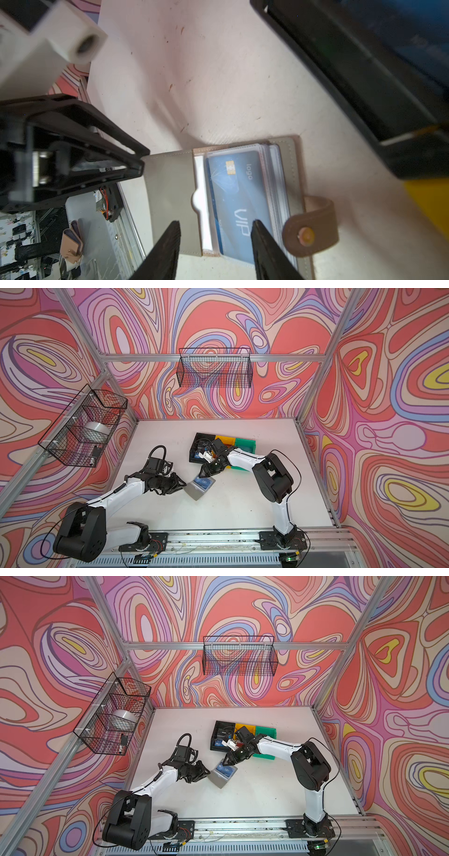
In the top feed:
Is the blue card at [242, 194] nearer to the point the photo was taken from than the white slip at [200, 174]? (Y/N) Y
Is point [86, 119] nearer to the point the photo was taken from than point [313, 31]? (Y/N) N
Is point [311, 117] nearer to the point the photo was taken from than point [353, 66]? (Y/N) N
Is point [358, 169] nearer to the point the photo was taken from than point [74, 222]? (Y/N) Y
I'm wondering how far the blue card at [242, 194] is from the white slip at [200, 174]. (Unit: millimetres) 55 mm
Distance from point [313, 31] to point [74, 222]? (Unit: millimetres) 796 mm
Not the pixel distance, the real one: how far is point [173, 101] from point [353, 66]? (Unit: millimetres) 176 mm
